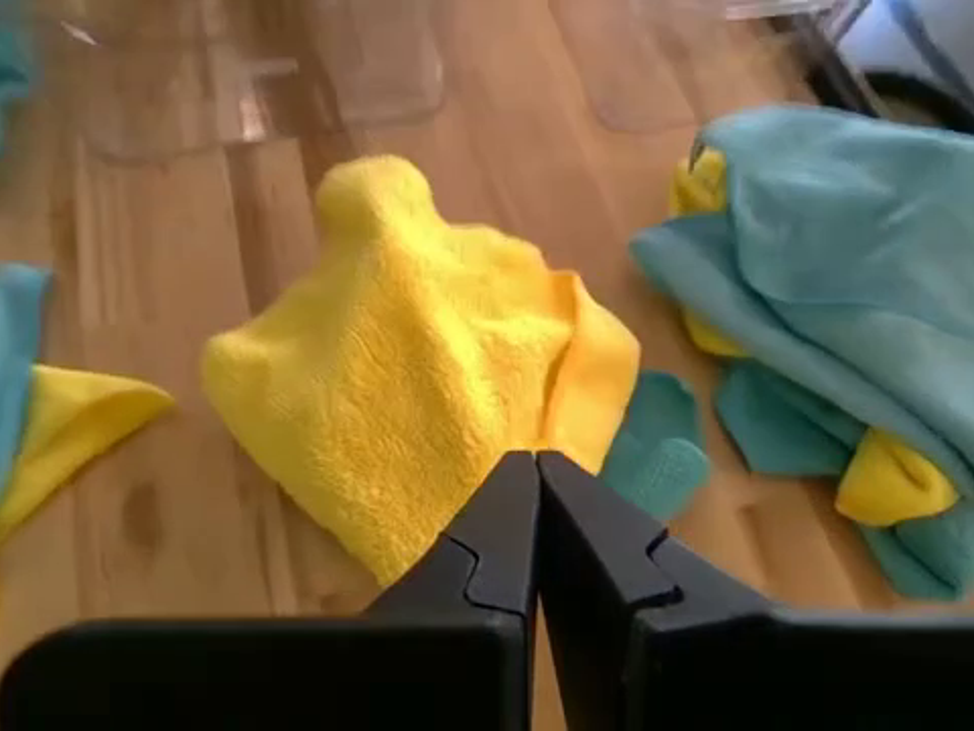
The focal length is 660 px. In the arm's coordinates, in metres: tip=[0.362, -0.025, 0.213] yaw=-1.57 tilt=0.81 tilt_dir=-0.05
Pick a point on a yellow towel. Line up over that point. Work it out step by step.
Yellow towel: at (437, 356)
Where the gripper would land: (473, 611)
Gap right in the picture ~ -0.020 m
Gap up in the picture ~ 0.091 m
Picture right, in the arm's axes = (cos(yaw), sin(yaw)) = (cos(-1.57), sin(-1.57)) = (0.001, -1.000)
Picture up, in the arm's axes = (-sin(yaw), cos(yaw)) = (1.000, 0.001)
Move = gap right * picture right + gap up * picture up = -0.020 * (0.001, -1.000) + 0.091 * (1.000, 0.001) = (0.091, 0.020) m
Goal = tip + move = (0.362, -0.025) + (0.091, 0.020) = (0.453, -0.005) m
Distance to move = sqrt(0.091**2 + 0.020**2) = 0.093 m
Lined up before the move (within 0.02 m)? 0.093 >= 0.02, so no
